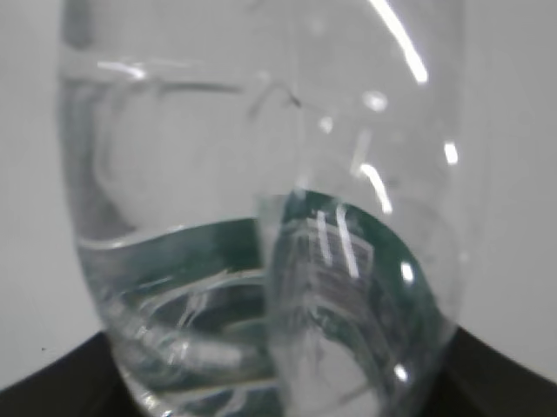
**Question:** How much is the distance from the surface at (35,13) to the surface at (535,70)? Give it in metres.
**Answer:** 0.364

**Question:** What's the camera depth reading for the surface at (25,74)? Give it in metres.
**Answer:** 0.295

**Question:** What's the depth to the surface at (516,128)? Give it in metres.
**Answer:** 0.315

**Question:** Say the depth of the surface at (35,13). Give it in metres.
**Answer:** 0.310

**Question:** Can you tell how far the surface at (55,289) is from the camera? Give it in metres.
**Answer:** 0.308

**Question:** Find the distance between the surface at (535,70) and the camera. Give it in metres.
**Answer:** 0.312

**Question:** How far from the camera would you say the surface at (42,128) is? Give it in metres.
**Answer:** 0.308

